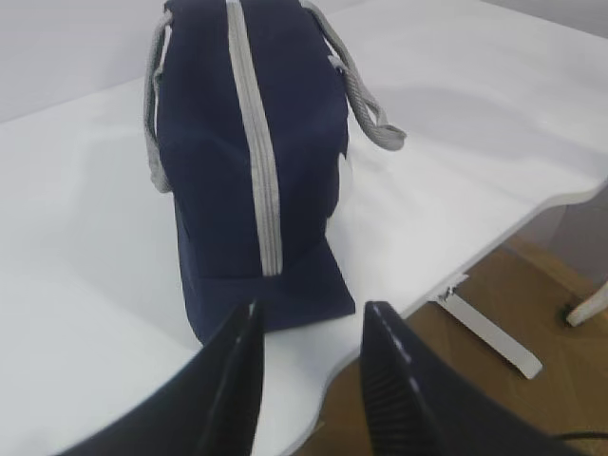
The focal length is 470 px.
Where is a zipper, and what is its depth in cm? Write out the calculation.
Location: (264, 180)
Edge pixels: (246, 138), (270, 134)
Size in pixels = sqrt((270 - 246)^2 + (138 - 134)^2) = 24 px
Physical size ≈ 1.5 cm
Depth = focal length * physical size / size in pixels = 470 * 1.5 / 24 = 29.4 cm
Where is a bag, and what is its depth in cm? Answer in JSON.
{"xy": [250, 87], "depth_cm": 29.0}
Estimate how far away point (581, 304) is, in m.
1.212
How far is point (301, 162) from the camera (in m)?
0.289
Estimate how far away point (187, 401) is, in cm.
7.4
